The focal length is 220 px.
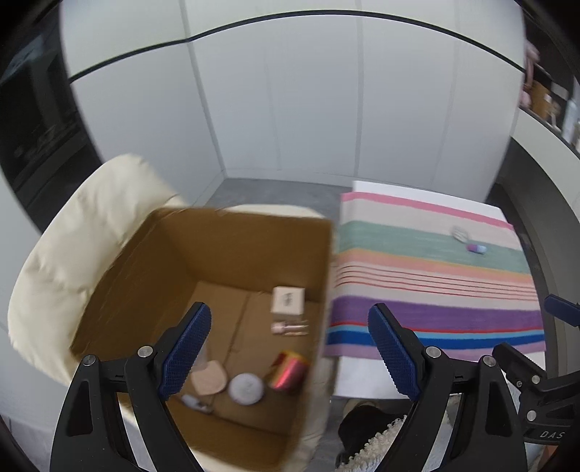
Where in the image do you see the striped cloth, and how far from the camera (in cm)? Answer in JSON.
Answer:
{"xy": [435, 283], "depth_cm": 37.4}

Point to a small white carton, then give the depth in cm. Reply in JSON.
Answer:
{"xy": [288, 300], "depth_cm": 38.3}

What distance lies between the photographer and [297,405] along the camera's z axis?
0.30 metres

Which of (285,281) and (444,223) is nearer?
(285,281)

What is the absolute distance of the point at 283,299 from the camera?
38.3 centimetres

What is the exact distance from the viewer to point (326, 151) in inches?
46.09

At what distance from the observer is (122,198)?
1.216 ft

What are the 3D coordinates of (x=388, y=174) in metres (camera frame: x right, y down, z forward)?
(0.577, -0.414, 1.153)

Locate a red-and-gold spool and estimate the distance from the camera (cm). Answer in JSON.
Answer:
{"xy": [288, 370], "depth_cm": 28.8}

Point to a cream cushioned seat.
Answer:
[91, 225]

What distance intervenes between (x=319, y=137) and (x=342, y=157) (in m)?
0.17

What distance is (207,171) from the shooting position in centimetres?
129.5

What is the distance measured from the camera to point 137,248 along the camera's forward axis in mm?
298

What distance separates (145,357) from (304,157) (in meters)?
1.31

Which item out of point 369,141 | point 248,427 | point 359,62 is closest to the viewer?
point 248,427

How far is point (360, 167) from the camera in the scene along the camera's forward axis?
1183 millimetres

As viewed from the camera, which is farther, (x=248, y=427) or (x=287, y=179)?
(x=287, y=179)

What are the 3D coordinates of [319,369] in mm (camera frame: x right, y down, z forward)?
(54, 216, 347)

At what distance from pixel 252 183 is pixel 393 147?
921 millimetres

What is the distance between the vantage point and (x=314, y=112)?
1004 millimetres

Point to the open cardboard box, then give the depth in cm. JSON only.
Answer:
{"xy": [181, 254], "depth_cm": 40.5}

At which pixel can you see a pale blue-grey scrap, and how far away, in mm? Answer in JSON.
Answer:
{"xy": [194, 402], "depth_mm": 278}

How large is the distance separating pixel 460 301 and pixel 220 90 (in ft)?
4.59
